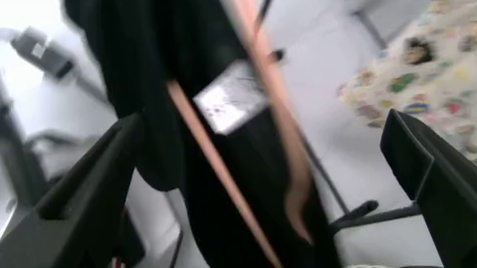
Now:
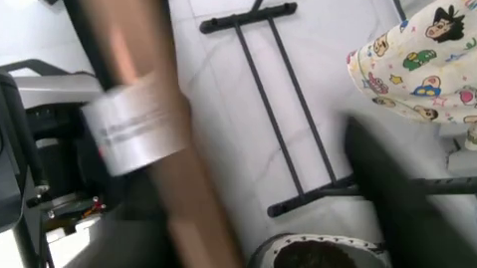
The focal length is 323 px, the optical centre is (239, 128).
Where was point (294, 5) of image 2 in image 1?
[282, 52]
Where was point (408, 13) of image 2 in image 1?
[387, 43]
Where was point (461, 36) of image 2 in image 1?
[433, 57]
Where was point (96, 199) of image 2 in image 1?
[116, 260]
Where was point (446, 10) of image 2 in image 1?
[415, 38]
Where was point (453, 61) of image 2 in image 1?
[432, 79]
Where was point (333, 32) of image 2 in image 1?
[321, 70]
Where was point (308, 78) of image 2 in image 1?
[305, 115]
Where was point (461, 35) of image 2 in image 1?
[432, 57]
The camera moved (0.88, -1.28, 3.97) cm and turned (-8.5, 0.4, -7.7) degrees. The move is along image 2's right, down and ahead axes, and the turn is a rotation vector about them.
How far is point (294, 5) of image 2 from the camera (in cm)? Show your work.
Match in image 1: (282, 52)
Lens distortion: small
Without the rotation = (282, 52) rotated by (8.5, -0.4, 7.7) degrees = (295, 6)
Shift in x = 295 - 294 = 1 px, too small to triangulate
Depth by eye ~ 129.2 cm
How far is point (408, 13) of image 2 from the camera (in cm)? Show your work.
Match in image 1: (387, 43)
Lens distortion: small
Without the rotation = (387, 43) rotated by (8.5, -0.4, 7.7) degrees = (405, 12)
Shift in x = 405 - 408 = -3 px, too small to triangulate
Depth by eye ~ 141.9 cm
